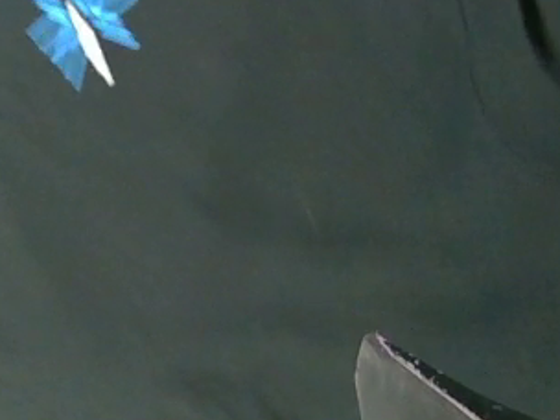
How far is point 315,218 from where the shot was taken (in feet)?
0.91

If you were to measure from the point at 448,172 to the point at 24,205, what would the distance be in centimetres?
19.2

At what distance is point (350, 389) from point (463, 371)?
0.136ft

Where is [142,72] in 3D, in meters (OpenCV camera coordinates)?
(-0.058, -0.058, 0.303)

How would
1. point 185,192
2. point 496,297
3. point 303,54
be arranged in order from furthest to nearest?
point 185,192
point 303,54
point 496,297

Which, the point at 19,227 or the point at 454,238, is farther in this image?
the point at 19,227

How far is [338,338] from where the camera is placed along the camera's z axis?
0.27 metres

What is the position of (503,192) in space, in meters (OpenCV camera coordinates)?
(0.072, -0.005, 0.248)

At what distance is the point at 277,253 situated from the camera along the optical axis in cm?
28.2

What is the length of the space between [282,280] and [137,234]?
0.227 feet

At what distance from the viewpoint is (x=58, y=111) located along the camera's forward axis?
0.32 meters

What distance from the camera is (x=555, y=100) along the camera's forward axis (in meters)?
0.24

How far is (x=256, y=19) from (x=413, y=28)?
6.0cm

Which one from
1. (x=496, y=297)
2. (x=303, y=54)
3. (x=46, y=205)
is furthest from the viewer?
(x=46, y=205)

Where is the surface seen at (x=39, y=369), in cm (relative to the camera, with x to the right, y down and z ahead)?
(-11.5, 7.7, 33.1)

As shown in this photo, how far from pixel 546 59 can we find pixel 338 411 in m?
0.14

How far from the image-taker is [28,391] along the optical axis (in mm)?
334

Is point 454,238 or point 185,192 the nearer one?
point 454,238

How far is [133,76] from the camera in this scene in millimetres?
305

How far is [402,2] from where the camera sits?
0.854 feet

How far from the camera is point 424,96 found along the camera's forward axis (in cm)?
25.8

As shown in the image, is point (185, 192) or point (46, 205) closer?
point (185, 192)

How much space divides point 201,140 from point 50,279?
10.2 cm
